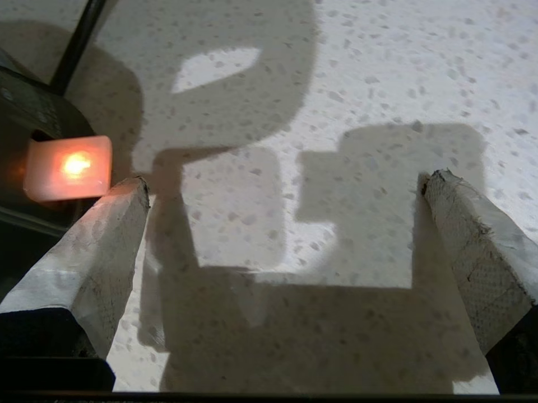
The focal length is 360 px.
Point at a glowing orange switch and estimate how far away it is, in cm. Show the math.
Pixel: (69, 167)
Endpoints: (65, 139), (69, 199)
Size in the image = √((69 − 65)² + (199 − 139)²) = 60 px
True size ≈ 1.8 cm
Distance from the camera = focal length × true size / size in the image = 360 × 1.8 / 60 = 10.8 cm
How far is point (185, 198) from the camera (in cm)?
14.5
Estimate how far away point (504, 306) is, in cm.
8.2
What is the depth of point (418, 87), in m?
0.141
